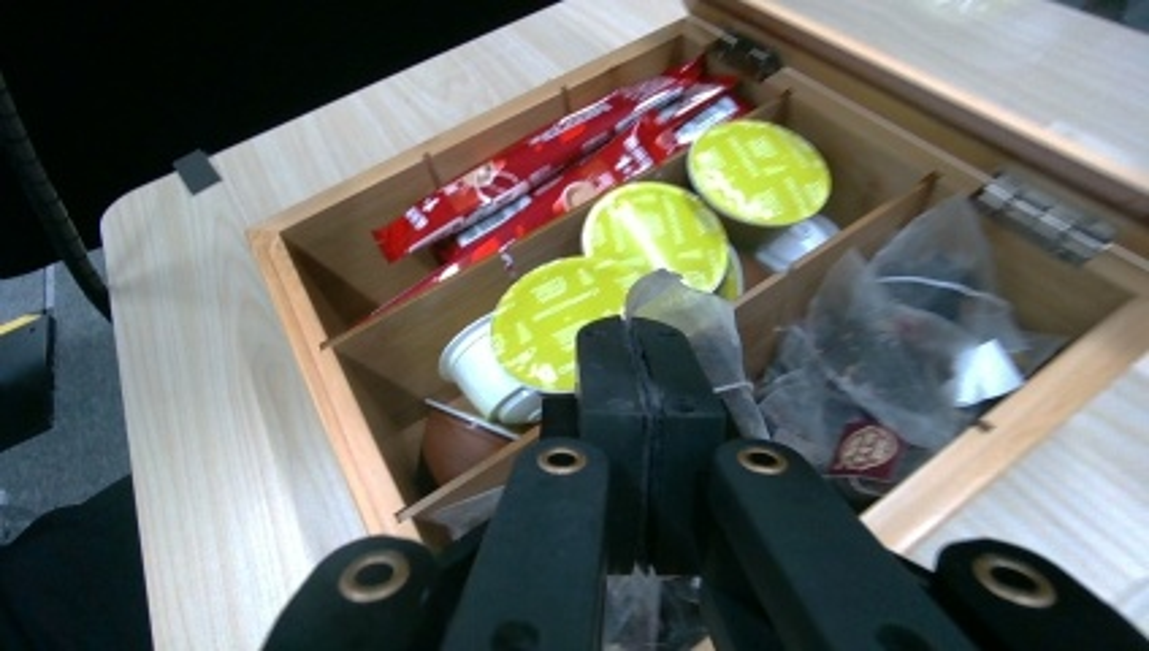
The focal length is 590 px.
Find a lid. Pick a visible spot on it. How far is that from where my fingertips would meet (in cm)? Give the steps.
Where the fingertips would meet: pixel (620, 359), depth ≈ 11.2 cm
Lid: pixel (651, 226), depth ≈ 21.4 cm
Ahead = object depth - fingertip depth = 21.4 - 11.2 = 10.2 cm
Right of the fingertips ≈ 2.0 cm
Down from the fingertips ≈ -4.2 cm
Distance = √(ahead² + right² + down²) = √(10.2² + 2.0² + (-4.2)²) = 11.2 cm
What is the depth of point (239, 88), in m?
0.80
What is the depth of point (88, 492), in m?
1.00
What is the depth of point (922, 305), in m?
0.19
